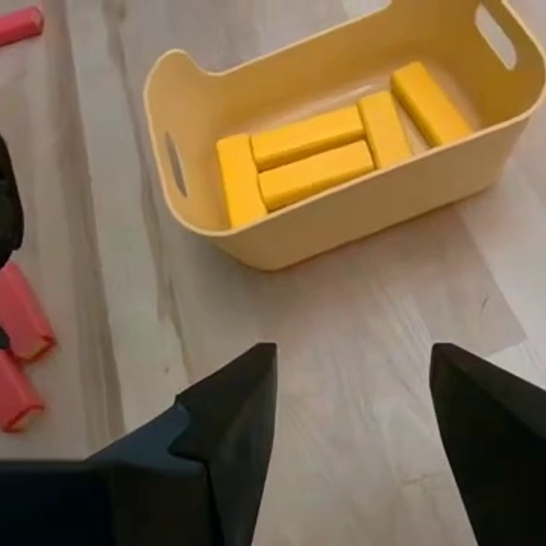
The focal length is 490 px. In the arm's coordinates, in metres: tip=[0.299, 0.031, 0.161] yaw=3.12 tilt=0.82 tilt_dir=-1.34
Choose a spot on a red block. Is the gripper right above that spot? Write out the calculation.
Red block: at (11, 396)
Spot straight below the gripper: (414, 438)
Offset right in the image ≈ -0.238 m
Offset up in the image ≈ 0.026 m
Image right, in the arm's axes = (cos(yaw), sin(yaw)) = (cos(3.12), sin(3.12)) = (-1.000, 0.022)
Image up, in the arm's axes = (-sin(yaw), cos(yaw)) = (-0.022, -1.000)
Move = offset right * image right + offset up * image up = -0.238 * (-1.000, 0.022) + 0.026 * (-0.022, -1.000) = (0.237, -0.031) m
New position = tip + move = (0.299, 0.031) + (0.237, -0.031) = (0.536, 0.000) m
Distance to move = sqrt(0.237^2 + (-0.031)^2) = 0.239 m
Lined up (within 0.02 m)? 0.239 >= 0.02, so no
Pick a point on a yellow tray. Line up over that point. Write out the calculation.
Yellow tray: at (331, 69)
Spot straight below the gripper: (414, 438)
Offset right in the image ≈ -0.034 m
Offset up in the image ≈ 0.237 m
Image right, in the arm's axes = (cos(yaw), sin(yaw)) = (cos(3.12), sin(3.12)) = (-1.000, 0.022)
Image up, in the arm's axes = (-sin(yaw), cos(yaw)) = (-0.022, -1.000)
Move = offset right * image right + offset up * image up = -0.034 * (-1.000, 0.022) + 0.237 * (-0.022, -1.000) = (0.029, -0.238) m
New position = tip + move = (0.299, 0.031) + (0.029, -0.238) = (0.328, -0.207) m
Distance to move = sqrt(0.029^2 + (-0.238)^2) = 0.240 m
Lined up to begin with (within 0.02 m)? 0.240 >= 0.02, so no
